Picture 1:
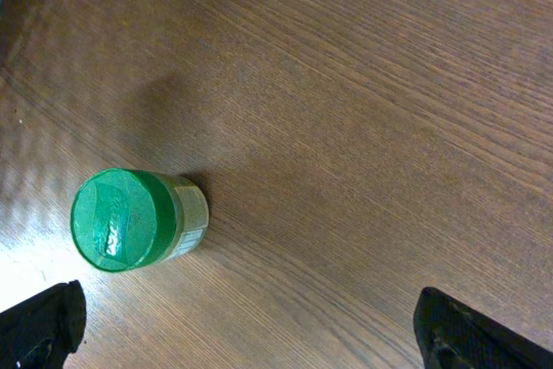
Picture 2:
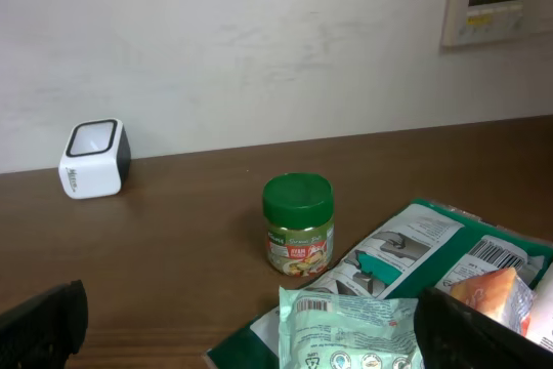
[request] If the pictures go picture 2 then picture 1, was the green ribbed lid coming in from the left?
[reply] no
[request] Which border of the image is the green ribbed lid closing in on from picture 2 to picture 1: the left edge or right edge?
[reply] left edge
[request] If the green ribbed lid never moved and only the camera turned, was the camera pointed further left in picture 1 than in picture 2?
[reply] no
